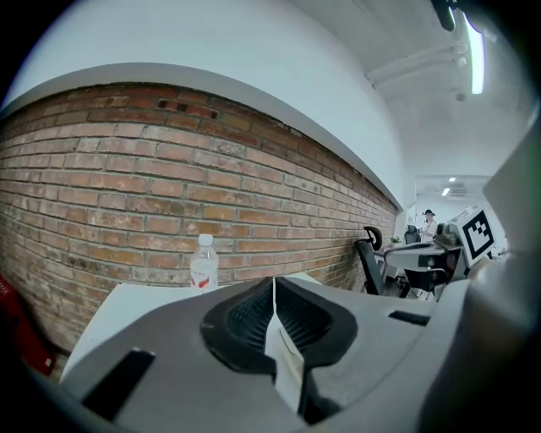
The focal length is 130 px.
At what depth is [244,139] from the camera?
17.22 inches

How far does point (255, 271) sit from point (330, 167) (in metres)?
0.695

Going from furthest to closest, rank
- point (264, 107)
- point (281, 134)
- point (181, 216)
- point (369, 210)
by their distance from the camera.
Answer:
point (369, 210)
point (281, 134)
point (264, 107)
point (181, 216)

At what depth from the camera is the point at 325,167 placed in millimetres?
667

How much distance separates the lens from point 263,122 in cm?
46.4

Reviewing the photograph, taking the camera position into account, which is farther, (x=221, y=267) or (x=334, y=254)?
(x=334, y=254)

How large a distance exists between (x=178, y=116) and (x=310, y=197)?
2.131 ft

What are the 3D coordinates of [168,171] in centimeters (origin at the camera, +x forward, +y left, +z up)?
(32.6, 32.4, 14.1)

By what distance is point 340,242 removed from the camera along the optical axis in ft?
2.652

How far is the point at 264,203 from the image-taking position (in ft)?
1.646

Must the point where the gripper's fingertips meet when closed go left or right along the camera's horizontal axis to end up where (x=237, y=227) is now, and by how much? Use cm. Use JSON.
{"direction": "left", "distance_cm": 13.1}

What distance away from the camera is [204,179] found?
38.5 cm

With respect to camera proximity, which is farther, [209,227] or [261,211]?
[261,211]

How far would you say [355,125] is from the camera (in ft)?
1.955

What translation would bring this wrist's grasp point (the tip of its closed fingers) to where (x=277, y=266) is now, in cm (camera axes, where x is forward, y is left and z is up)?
(45.1, -2.0, -18.0)

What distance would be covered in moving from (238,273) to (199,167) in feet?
1.364

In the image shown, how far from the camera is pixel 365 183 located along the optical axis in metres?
0.966

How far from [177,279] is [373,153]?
1328 millimetres

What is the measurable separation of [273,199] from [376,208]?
1.301 m

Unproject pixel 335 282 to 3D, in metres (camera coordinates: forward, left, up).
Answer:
(0.843, -0.479, -0.499)

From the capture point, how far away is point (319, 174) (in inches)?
25.40

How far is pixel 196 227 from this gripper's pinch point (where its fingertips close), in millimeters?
377

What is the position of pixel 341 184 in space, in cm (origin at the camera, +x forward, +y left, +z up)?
(76.3, -46.0, 20.4)

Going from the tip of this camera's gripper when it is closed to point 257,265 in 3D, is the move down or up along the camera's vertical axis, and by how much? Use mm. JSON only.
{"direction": "down", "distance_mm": 155}

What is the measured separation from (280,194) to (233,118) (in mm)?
357

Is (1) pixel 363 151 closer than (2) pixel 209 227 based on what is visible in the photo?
No

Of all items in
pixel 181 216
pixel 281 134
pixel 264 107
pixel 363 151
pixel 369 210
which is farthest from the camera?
pixel 369 210
